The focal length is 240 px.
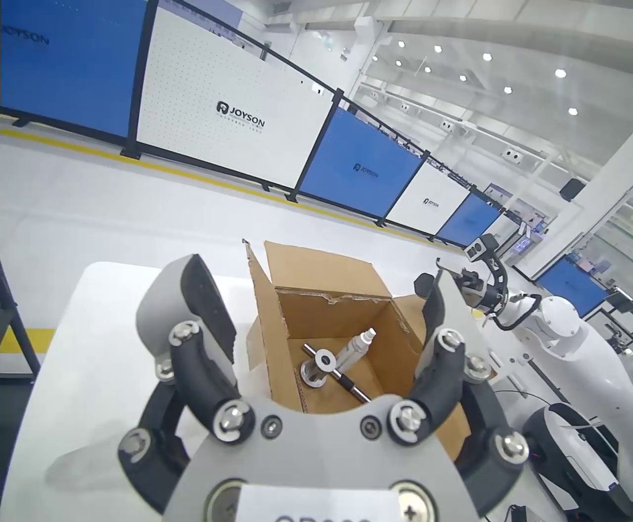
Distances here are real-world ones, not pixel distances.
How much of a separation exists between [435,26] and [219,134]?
578.0 cm

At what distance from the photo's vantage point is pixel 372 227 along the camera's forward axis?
3173 millimetres

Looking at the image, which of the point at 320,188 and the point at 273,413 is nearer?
the point at 273,413

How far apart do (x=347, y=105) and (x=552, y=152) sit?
5.25 meters

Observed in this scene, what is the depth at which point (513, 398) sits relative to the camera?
1.70 meters

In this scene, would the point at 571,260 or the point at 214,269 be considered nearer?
the point at 214,269

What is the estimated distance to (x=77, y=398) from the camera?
0.29 meters

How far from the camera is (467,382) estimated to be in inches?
3.13

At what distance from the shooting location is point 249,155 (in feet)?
7.10

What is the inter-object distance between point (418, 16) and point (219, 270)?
252.20 inches

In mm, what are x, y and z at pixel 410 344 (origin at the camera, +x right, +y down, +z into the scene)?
(191, 179, 502)

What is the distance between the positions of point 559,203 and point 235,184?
6275mm

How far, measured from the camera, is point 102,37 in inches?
52.76

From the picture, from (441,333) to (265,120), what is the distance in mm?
2336

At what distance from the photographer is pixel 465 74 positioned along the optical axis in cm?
512.1

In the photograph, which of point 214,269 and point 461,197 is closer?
point 214,269

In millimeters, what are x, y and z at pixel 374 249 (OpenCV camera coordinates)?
(599, -137, 2684)

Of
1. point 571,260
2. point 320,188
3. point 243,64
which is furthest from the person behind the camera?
point 571,260

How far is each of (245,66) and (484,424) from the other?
2292mm

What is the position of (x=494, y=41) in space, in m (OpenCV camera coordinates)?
(3.392, -4.332, 4.158)

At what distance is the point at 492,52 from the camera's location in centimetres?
434.4

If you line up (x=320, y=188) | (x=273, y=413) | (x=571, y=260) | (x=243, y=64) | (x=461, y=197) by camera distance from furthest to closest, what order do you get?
(x=571, y=260) > (x=461, y=197) > (x=320, y=188) > (x=243, y=64) > (x=273, y=413)

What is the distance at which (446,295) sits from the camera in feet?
0.35
